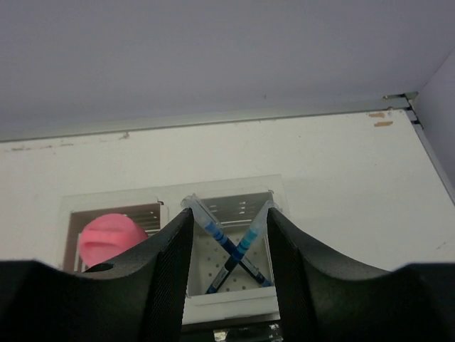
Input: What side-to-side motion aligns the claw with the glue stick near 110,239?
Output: 3.2 inches to the left
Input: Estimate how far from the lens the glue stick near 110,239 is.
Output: 7.5 inches
